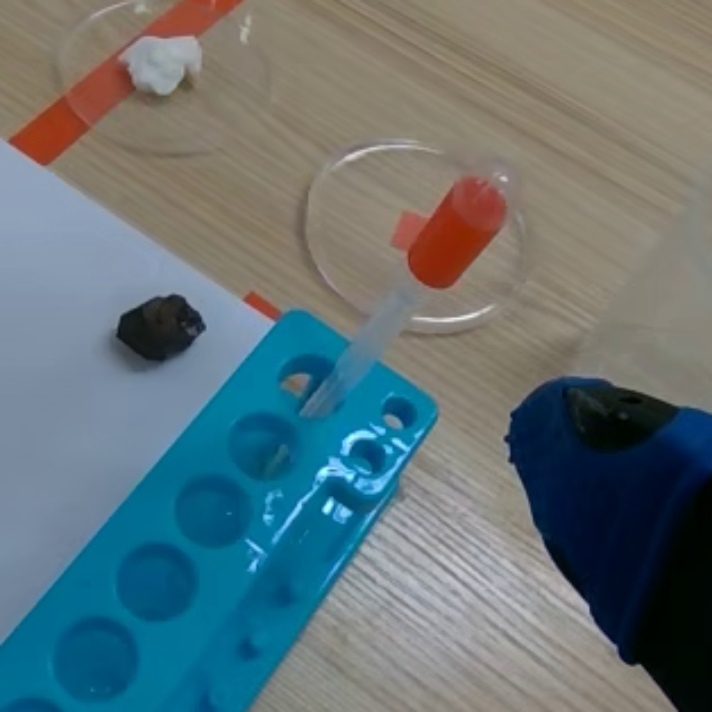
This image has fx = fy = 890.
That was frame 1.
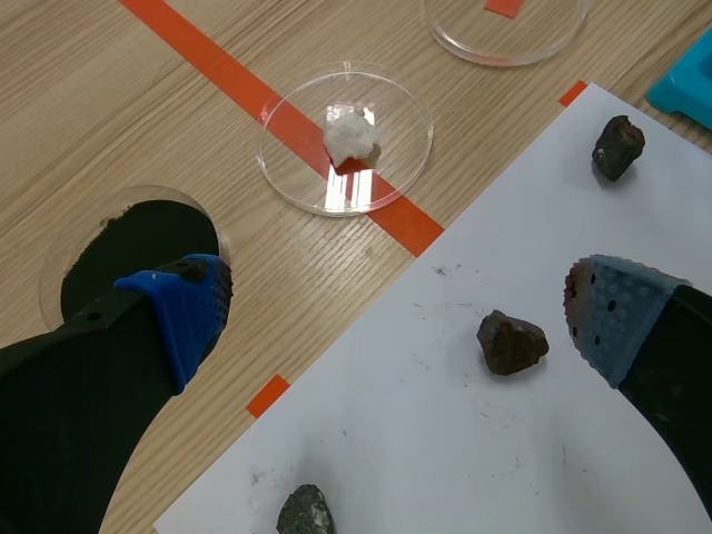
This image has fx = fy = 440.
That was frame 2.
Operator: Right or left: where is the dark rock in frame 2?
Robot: right
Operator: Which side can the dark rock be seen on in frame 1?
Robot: left
